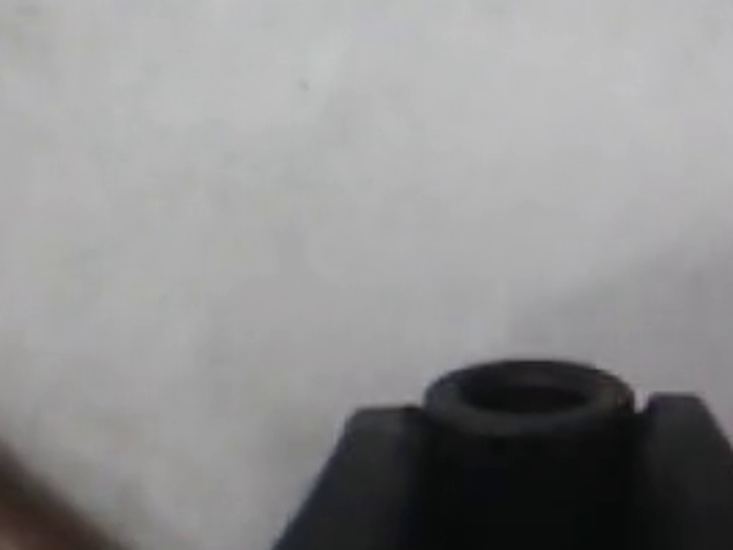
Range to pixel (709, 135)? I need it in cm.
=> 14.2 cm.
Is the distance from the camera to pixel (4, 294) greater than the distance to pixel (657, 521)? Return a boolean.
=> True
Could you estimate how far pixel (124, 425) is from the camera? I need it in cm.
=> 15.1 cm.
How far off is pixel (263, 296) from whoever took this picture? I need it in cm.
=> 14.7 cm.
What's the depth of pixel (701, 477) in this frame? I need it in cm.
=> 9.9 cm.
